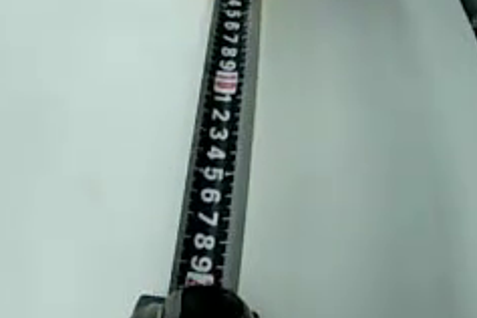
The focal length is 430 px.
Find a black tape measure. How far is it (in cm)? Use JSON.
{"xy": [210, 244], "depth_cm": 18.0}
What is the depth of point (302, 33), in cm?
24.2
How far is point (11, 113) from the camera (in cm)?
21.0
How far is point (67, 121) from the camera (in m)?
0.208
